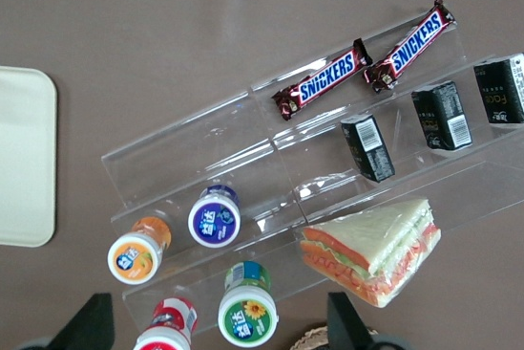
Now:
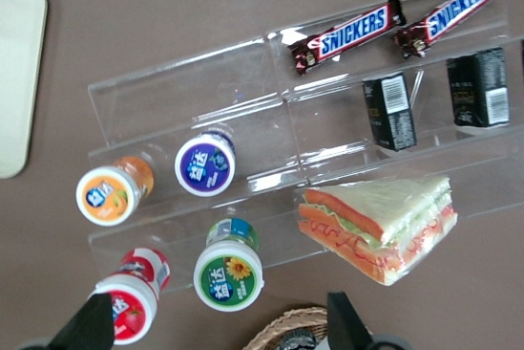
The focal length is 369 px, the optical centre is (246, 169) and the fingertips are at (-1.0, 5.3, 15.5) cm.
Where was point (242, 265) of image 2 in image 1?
[257, 306]
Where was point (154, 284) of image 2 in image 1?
[185, 330]
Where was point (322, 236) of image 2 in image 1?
[323, 268]
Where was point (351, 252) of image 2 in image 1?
[349, 281]
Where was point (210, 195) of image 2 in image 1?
[222, 245]
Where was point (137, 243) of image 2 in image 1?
[165, 294]
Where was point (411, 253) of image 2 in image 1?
[399, 276]
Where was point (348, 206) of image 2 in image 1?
[340, 241]
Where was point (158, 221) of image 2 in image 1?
[181, 272]
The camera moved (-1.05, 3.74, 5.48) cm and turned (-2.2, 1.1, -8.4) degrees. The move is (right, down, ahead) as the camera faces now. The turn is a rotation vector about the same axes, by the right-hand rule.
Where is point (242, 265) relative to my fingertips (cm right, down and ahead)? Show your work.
Same point in image 1: (257, 306)
Lens distortion: small
Corrected for the turn = (257, 306) rotated by (2.2, -1.1, 8.4) degrees = (231, 290)
Disparity in y = 290 - 265 = 25 px
Pixels from centre = 290 - 169 = 121 px
Depth = (focal length * move down - pixels from centre * move ahead) / disparity = (369 * 3.74 - 121 * 5.48) / 25 = (1380.06 - 663.08) / 25 = 716.98 / 25 = 28.7 cm
Right of the camera = (x - centre x) * depth / focal length = (242 - 246) * 28.7 / 369 = -0.3 cm
Down from the camera = (y - centre y) * depth / focal length = (265 - 169) * 28.7 / 369 = 7.5 cm
Offset = (right, down, depth) - fingertips = (-0.3, 7.5, 28.7) - (-1.0, 5.3, 15.5) = (0.7, 2.2, 13.2) cm
Would the fingertips close on that exact spot? no
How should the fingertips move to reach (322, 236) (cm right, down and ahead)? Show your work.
Same point in image 1: (323, 268)
Lens distortion: small
Corrected for the turn = (323, 268) rotated by (2.2, -1.1, 8.4) degrees = (301, 262)
Disparity in y = 262 - 236 = 26 px
Pixels from centre = 262 - 169 = 93 px
Depth = (focal length * move down - pixels from centre * move ahead) / disparity = (369 * 3.74 - 93 * 5.48) / 26 = (1380.06 - 509.64) / 26 = 870.42 / 26 = 33.5 cm
Right of the camera = (x - centre x) * depth / focal length = (322 - 246) * 33.5 / 369 = 6.9 cm
Down from the camera = (y - centre y) * depth / focal length = (236 - 169) * 33.5 / 369 = 6.1 cm
Offset = (right, down, depth) - fingertips = (6.9, 6.1, 33.5) - (-1.0, 5.3, 15.5) = (7.9, 0.8, 18.0) cm
Would the fingertips close on that exact spot? no
